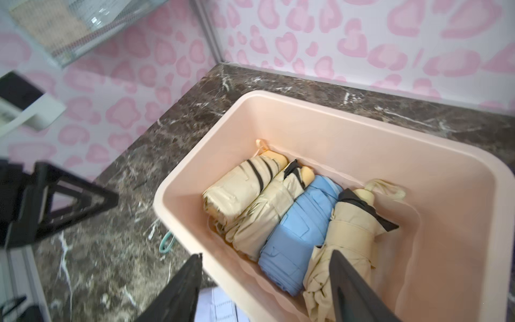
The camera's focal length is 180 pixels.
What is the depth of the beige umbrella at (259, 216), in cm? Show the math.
True span ~ 15.4 cm
Opposite edges: (237, 250), (297, 163)
Apparent span = sqrt((297 - 237)**2 + (250 - 163)**2) = 106 px
Distance = focal length * true span / apparent span = 180 * 15.4 / 106 = 26.2 cm
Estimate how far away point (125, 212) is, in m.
0.41
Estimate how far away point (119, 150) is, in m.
0.55
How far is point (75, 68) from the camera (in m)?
0.42
